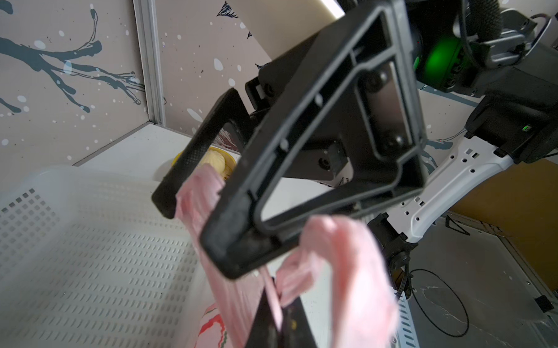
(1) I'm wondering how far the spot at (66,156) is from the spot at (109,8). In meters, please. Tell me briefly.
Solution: Estimated: 0.379 m.
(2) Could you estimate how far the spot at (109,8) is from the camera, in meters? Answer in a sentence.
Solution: It's roughly 0.525 m from the lens.
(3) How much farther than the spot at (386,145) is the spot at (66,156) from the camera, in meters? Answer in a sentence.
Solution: The spot at (66,156) is 0.452 m farther back.
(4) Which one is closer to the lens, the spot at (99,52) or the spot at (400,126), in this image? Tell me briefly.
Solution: The spot at (400,126), it seems.
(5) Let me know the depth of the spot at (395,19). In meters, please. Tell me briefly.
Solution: Close to 0.062 m.
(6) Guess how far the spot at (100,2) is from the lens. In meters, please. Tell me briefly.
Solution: Around 0.501 m.
